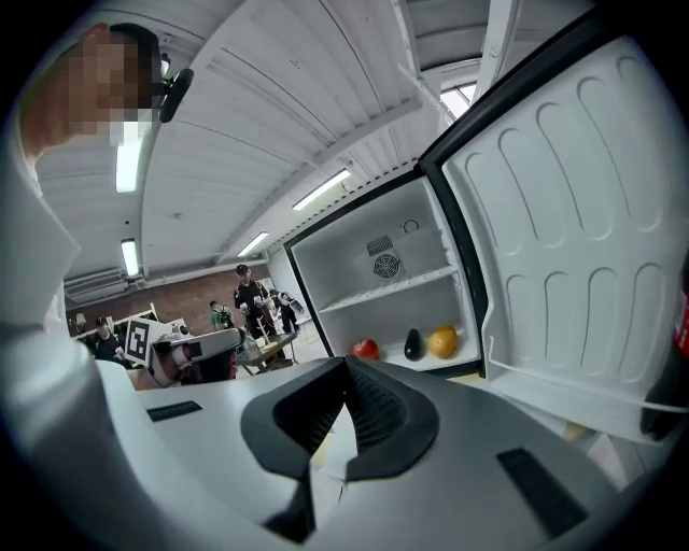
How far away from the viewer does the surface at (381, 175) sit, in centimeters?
340.9 centimeters

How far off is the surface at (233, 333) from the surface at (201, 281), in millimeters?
4846 millimeters

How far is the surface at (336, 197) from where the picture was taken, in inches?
141.6 inches

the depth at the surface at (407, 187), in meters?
0.303 meters

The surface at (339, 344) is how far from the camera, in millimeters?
463 millimeters

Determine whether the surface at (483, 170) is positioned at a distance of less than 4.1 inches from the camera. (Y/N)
N

